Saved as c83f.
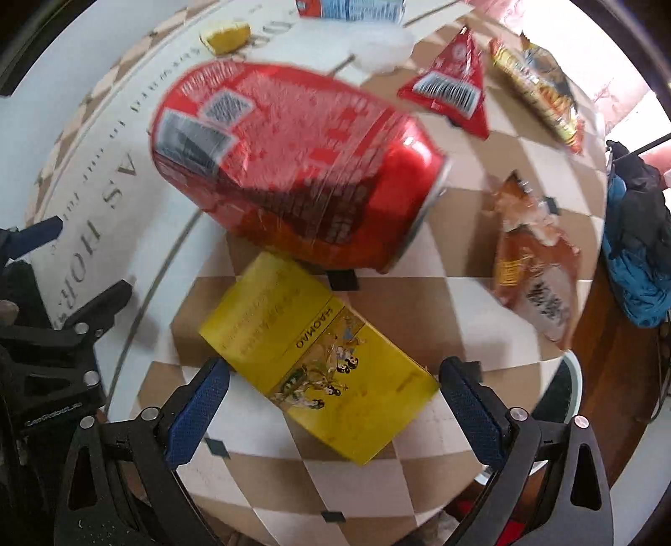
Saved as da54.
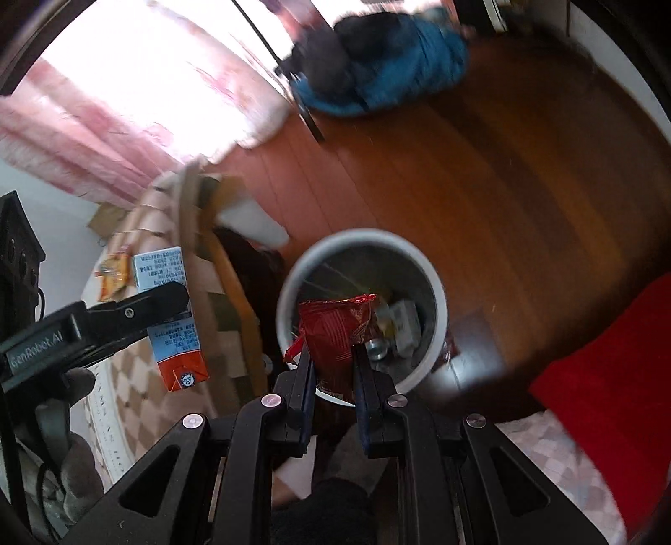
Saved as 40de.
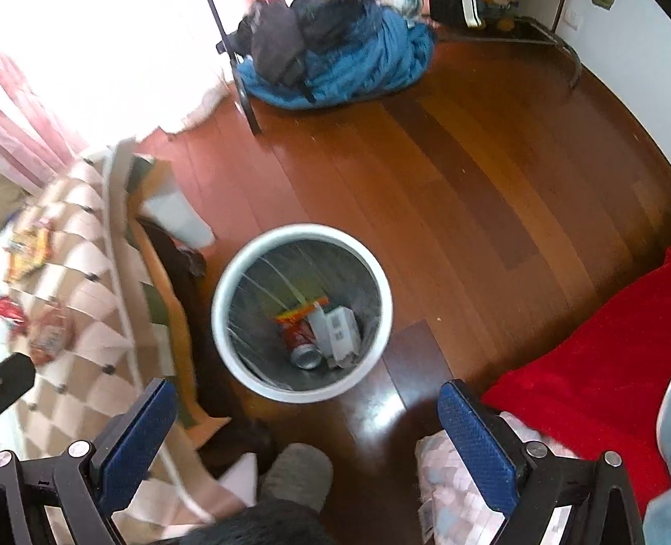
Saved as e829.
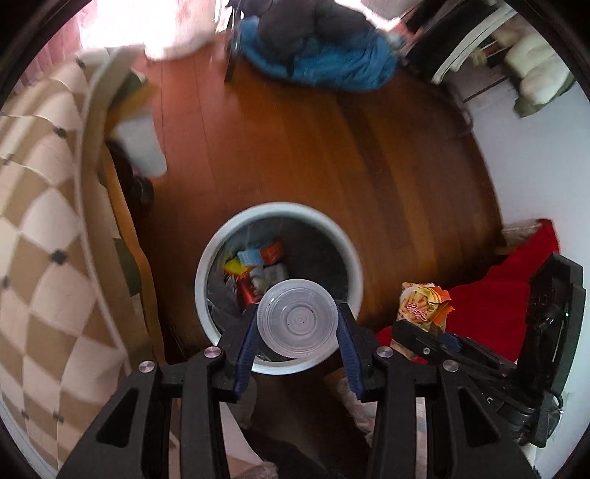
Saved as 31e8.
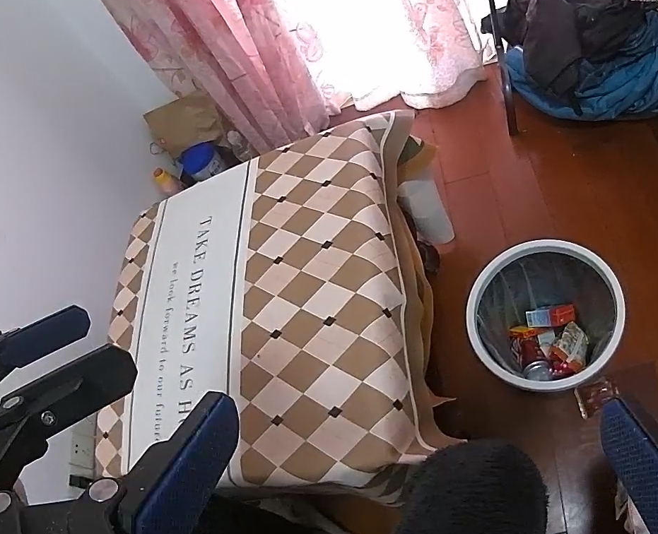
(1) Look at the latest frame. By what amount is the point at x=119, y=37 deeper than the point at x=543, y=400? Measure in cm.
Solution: 42.8 cm
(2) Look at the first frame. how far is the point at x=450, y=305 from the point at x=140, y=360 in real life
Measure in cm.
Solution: 19.6 cm
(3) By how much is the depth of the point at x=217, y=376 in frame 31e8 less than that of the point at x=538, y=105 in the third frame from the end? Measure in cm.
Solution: 25.0 cm
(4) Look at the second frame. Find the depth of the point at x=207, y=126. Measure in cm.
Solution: 82.8 cm
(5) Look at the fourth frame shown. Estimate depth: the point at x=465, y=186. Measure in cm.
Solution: 97.9 cm
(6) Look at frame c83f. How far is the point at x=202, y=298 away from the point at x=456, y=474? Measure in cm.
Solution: 19.3 cm
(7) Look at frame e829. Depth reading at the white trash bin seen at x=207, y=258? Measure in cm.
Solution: 27.5 cm
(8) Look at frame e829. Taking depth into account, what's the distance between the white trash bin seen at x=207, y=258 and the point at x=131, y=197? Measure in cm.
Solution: 32.8 cm
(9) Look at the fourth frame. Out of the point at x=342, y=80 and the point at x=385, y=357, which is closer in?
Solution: the point at x=385, y=357
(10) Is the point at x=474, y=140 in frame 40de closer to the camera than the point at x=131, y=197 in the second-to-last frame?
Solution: no
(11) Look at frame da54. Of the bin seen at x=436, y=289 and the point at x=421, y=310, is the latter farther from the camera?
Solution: yes
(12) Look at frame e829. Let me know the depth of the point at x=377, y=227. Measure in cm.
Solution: 71.0 cm
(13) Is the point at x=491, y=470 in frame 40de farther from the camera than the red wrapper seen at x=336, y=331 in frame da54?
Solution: no
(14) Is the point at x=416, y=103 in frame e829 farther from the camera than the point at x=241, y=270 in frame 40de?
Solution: yes
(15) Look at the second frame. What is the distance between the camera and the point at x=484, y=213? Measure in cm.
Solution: 55.5 cm
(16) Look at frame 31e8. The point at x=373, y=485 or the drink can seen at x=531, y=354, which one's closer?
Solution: the point at x=373, y=485
